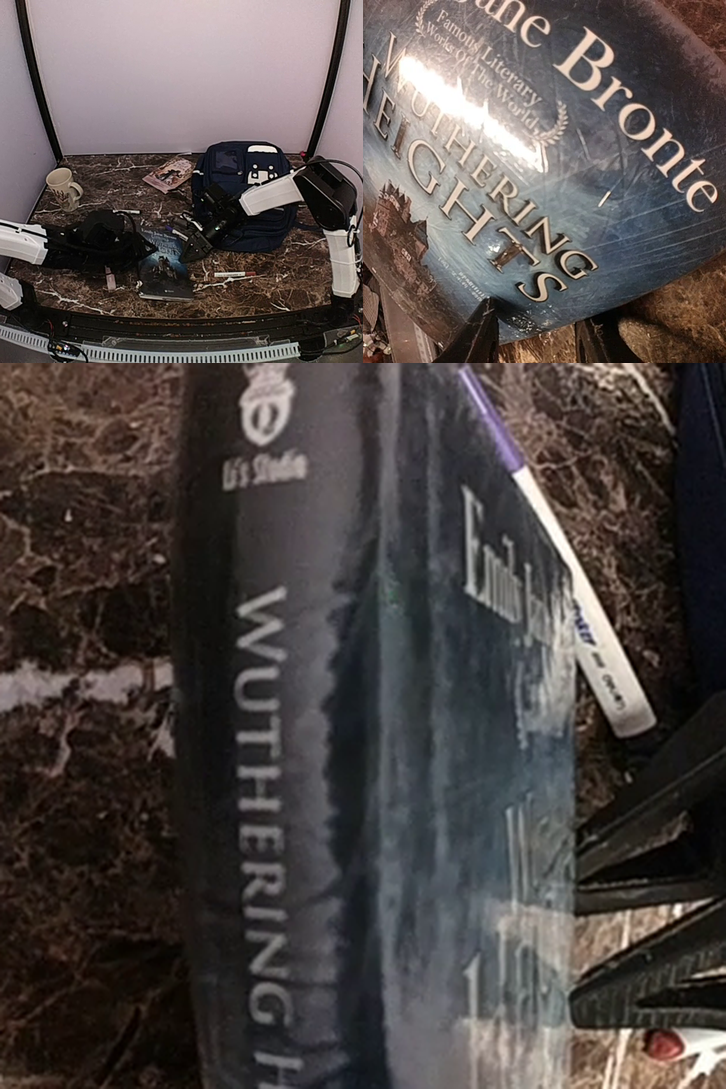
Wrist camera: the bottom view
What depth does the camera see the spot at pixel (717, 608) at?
Around 23.4 cm.
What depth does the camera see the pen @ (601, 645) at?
Around 21.1 cm.
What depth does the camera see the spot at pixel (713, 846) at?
Around 21.1 cm.
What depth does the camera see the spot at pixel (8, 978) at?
Around 12.8 cm.
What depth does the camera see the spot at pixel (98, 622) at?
Around 14.0 cm.
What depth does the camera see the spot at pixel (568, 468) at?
Around 21.8 cm.
